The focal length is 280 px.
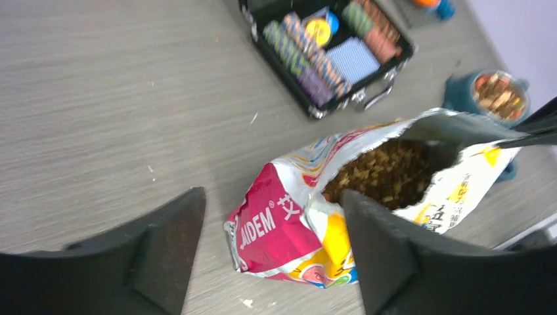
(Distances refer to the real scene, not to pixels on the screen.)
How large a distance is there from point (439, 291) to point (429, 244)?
0.047 ft

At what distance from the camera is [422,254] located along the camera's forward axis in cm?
6.8

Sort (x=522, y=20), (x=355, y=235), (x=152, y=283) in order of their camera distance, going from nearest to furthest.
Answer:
(x=152, y=283), (x=355, y=235), (x=522, y=20)

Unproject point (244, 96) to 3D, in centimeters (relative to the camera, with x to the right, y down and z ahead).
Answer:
(-6.1, -10.9, 50.4)

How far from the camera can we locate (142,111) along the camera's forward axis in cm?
45.1

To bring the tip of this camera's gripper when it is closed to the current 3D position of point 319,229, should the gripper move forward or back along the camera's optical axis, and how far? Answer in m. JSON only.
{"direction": "forward", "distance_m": 0.074}

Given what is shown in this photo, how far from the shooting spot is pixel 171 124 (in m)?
0.46

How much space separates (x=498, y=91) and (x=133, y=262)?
719mm

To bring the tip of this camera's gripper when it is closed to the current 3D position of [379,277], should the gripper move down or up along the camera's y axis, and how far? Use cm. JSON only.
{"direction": "down", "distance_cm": 2.3}

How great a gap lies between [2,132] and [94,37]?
0.646 feet

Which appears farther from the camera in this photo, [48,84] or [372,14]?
[372,14]

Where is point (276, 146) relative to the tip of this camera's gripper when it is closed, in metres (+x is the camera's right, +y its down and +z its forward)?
(-0.001, -0.039, 0.343)

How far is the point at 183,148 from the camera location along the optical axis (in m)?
0.45

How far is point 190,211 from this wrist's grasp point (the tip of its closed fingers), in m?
0.04

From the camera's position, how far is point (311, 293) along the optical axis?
17.24 inches

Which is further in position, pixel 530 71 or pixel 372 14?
pixel 530 71

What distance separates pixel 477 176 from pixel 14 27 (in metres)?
0.68

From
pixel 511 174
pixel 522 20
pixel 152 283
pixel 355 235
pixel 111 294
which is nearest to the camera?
pixel 111 294

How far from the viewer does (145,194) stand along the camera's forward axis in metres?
0.42

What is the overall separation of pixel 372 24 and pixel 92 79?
1.707ft

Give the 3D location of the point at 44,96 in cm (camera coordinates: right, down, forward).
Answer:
(-35.1, -9.2, 42.0)

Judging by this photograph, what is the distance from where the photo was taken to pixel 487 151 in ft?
0.92

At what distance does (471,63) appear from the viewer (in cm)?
68.4

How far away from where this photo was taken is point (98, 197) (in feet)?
1.31

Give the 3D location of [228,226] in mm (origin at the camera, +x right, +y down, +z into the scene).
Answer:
(-73, 101, 419)

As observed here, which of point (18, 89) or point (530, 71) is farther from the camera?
point (530, 71)

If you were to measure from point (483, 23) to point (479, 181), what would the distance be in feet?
2.17
